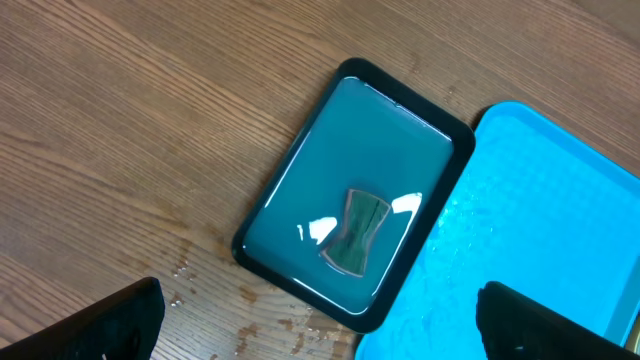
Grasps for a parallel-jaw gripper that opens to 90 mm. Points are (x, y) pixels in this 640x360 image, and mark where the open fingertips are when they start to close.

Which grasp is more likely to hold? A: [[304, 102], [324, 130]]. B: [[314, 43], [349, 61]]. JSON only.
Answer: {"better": "A", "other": "finger_hits_object"}

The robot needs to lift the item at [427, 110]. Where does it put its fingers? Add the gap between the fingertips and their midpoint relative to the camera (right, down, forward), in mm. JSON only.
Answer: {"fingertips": [[390, 124], [415, 86]], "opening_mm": 62, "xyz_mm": [102, -95, 409]}

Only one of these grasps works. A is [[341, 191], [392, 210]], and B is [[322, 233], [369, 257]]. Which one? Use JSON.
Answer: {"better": "A", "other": "misses"}

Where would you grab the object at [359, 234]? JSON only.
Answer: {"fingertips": [[337, 203], [386, 223]]}

